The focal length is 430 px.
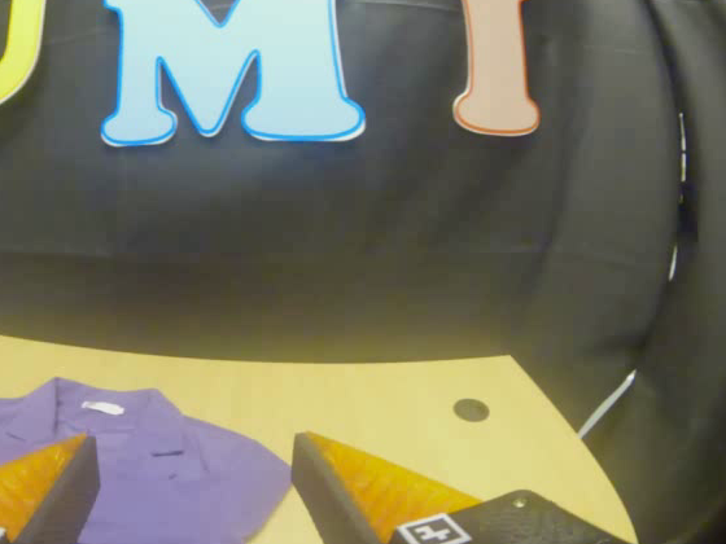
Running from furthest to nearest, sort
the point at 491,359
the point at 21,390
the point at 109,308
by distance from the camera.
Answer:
the point at 491,359 → the point at 109,308 → the point at 21,390

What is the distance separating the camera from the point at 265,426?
0.462 m

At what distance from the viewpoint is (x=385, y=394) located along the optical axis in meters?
0.562

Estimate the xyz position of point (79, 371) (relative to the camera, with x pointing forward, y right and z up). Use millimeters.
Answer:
(481, -392, -173)

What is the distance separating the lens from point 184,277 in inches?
21.26

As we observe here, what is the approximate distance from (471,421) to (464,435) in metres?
0.033

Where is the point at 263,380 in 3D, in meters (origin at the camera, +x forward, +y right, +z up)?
(0.555, -0.131, -0.173)

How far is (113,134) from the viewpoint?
18.20 inches

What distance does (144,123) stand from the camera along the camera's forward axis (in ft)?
1.518

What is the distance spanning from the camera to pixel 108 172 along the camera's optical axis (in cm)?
47.7

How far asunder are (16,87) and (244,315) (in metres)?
0.549

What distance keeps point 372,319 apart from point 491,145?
32.7 centimetres

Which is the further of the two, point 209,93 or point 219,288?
point 219,288

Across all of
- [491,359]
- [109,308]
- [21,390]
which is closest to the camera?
[21,390]

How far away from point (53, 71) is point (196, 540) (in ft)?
2.295

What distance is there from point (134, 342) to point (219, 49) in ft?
1.663

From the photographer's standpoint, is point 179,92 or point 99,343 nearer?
point 179,92

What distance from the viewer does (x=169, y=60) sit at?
44.0cm

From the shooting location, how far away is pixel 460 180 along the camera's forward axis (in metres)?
0.556

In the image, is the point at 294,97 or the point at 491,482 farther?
the point at 294,97

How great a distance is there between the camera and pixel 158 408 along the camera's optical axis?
421 mm

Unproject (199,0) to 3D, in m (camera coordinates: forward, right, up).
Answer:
(0.420, -0.180, 0.420)

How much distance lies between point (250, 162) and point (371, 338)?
33.8 centimetres
